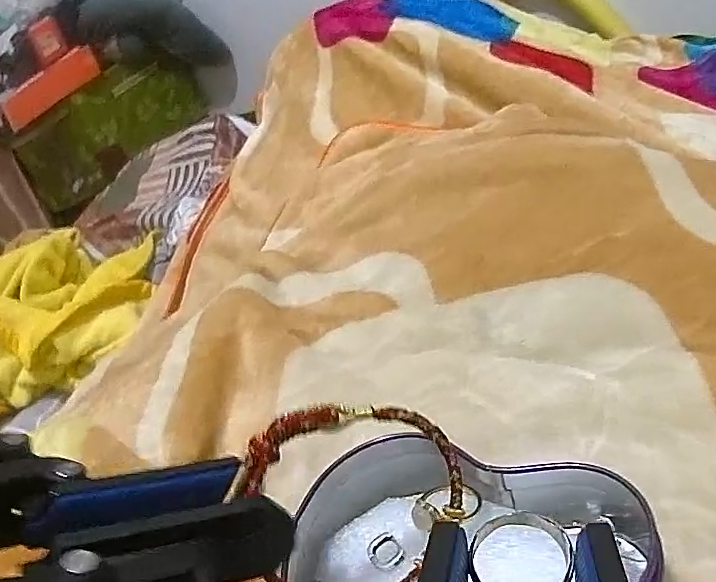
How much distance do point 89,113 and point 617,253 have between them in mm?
1571

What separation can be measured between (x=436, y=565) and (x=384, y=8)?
2.075ft

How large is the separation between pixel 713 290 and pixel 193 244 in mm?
497

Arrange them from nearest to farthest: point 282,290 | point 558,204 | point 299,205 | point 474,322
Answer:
point 474,322 → point 558,204 → point 282,290 → point 299,205

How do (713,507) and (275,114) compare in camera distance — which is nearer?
(713,507)

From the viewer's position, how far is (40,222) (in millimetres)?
1796

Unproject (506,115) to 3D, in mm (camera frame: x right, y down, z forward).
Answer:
(99, -126, 417)

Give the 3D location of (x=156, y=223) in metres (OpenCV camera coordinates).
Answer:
(-0.348, -0.122, 1.020)

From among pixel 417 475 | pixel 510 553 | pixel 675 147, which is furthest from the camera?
pixel 675 147

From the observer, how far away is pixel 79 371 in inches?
22.30

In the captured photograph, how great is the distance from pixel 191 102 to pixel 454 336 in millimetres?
1749

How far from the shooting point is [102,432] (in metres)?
0.239

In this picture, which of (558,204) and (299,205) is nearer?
(558,204)

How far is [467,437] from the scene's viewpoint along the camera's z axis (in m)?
0.211

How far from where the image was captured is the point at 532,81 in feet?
1.644

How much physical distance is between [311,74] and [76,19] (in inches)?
47.39

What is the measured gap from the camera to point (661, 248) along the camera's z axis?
23.7cm

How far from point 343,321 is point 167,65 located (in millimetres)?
1666

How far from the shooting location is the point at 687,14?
1120mm

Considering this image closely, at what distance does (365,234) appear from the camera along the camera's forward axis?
0.319 metres

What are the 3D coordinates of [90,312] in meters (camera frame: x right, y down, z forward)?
(-0.262, 0.011, 0.562)

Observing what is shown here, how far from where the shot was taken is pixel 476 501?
6.42 inches

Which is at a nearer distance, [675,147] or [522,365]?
[522,365]
